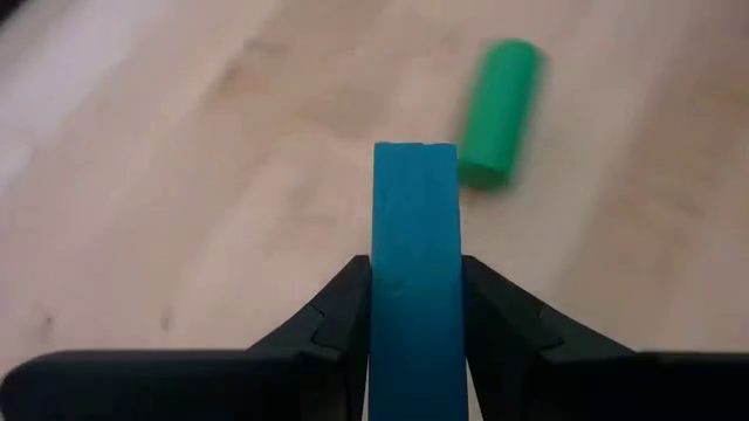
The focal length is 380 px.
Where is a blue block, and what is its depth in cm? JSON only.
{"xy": [417, 354], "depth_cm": 8.6}
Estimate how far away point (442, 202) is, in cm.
9.7
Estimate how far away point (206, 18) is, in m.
0.19
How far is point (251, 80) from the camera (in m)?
0.18
